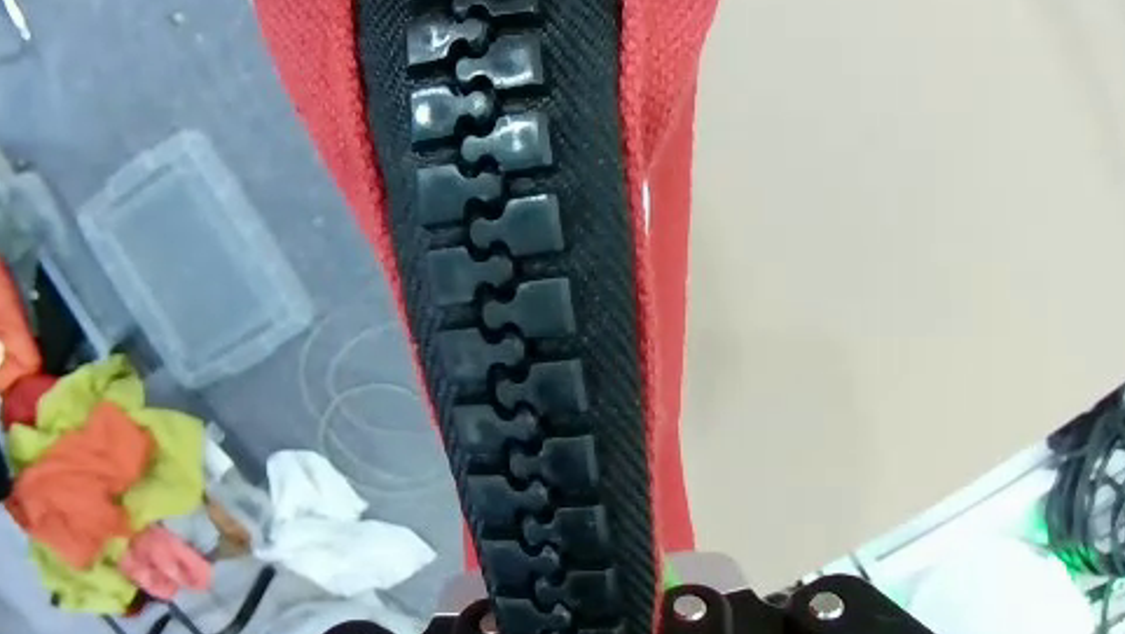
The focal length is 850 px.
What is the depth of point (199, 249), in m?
1.367
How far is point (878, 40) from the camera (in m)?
0.362
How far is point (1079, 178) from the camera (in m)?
0.375
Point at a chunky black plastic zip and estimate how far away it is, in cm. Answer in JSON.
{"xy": [527, 462], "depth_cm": 8.1}
